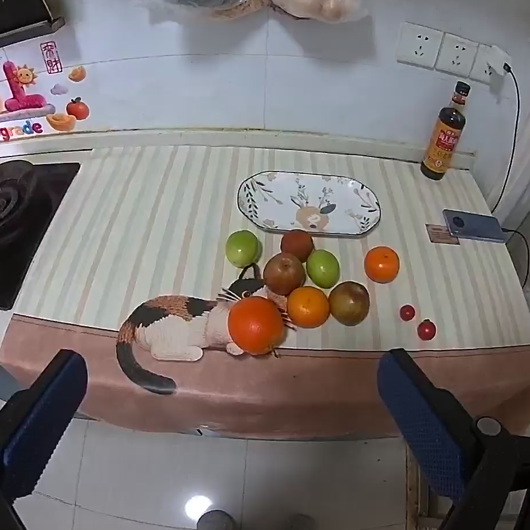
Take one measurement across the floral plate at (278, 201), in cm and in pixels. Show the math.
True span ≈ 27.7 cm
Opposite edges: (238, 197), (380, 209)
Apparent span = √((380 − 238)² + (209 − 197)²) = 143 px
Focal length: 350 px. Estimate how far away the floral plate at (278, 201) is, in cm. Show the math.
Depth = focal length × true span ÷ apparent span = 350 × 27.7 ÷ 143 = 67.8 cm
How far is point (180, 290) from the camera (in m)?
0.566
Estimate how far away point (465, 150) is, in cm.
71.7
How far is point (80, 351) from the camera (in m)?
0.498
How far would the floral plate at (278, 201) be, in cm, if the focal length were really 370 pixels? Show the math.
Depth = focal length × true span ÷ apparent span = 370 × 27.7 ÷ 143 = 71.7 cm
